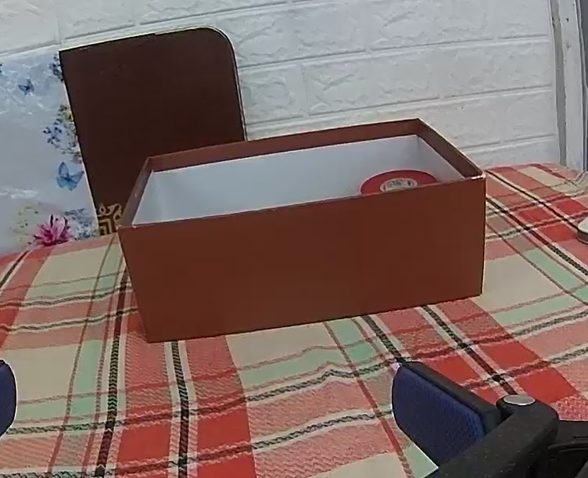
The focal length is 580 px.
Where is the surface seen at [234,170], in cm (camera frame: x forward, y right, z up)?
(59.7, -6.1, 7.0)

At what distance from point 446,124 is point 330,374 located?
51.6 centimetres

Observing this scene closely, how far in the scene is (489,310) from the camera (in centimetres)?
45.1

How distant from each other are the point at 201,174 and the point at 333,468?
0.372m

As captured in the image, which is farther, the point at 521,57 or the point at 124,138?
the point at 521,57

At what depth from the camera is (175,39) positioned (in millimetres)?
673

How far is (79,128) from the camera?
0.683m

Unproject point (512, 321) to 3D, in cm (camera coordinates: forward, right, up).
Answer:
(42.9, 17.2, -6.4)

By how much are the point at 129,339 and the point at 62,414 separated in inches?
4.14

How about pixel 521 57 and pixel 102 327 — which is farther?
pixel 521 57

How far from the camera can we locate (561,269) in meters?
0.487

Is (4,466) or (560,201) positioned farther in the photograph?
(560,201)

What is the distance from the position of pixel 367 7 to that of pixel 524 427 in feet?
2.370

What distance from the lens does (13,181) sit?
0.687m

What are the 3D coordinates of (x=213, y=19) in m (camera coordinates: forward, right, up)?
(0.694, -0.097, 0.278)

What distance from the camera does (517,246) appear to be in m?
0.543

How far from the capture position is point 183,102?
698 millimetres

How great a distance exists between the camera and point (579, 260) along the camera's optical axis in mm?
493

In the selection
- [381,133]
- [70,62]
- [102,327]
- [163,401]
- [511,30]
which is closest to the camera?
[163,401]

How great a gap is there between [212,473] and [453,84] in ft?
2.108

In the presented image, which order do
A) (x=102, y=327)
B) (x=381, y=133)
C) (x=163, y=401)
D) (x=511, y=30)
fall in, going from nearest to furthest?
(x=163, y=401)
(x=102, y=327)
(x=381, y=133)
(x=511, y=30)

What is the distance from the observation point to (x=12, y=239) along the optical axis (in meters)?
0.710

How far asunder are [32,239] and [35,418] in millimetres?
403
